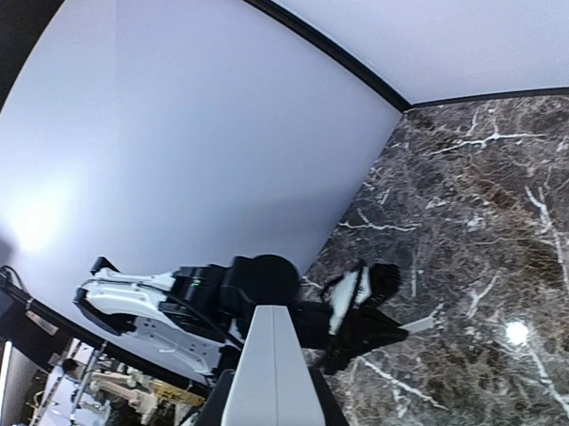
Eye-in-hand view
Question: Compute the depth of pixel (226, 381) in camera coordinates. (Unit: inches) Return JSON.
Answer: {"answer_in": 3.3}

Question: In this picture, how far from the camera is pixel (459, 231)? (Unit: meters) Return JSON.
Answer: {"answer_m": 0.436}

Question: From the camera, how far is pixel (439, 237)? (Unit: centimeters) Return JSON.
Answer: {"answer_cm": 46.7}

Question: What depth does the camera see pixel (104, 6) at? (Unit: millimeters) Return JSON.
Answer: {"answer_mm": 614}

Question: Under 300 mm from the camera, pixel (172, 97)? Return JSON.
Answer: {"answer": false}

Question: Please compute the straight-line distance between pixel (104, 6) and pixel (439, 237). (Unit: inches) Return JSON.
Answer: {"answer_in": 35.8}

